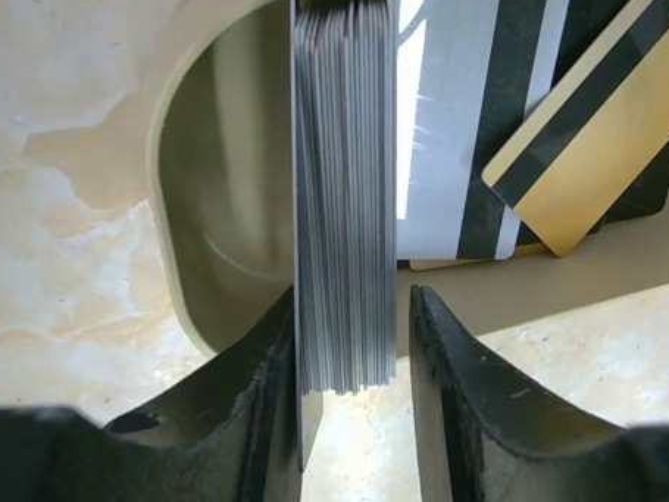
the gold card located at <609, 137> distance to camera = 19 cm
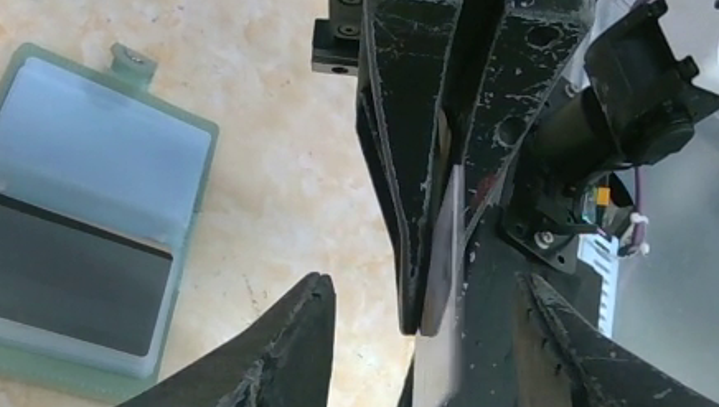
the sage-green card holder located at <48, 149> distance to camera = 34 cm
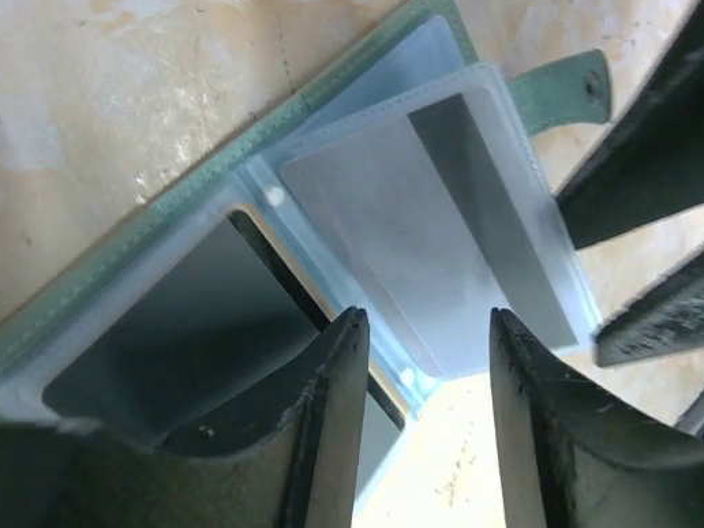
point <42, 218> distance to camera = 12 cm
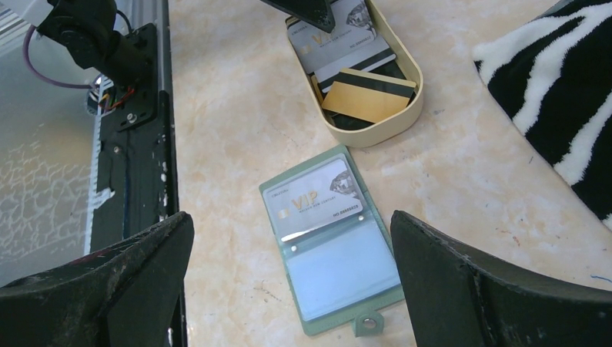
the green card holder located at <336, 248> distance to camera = 31 cm
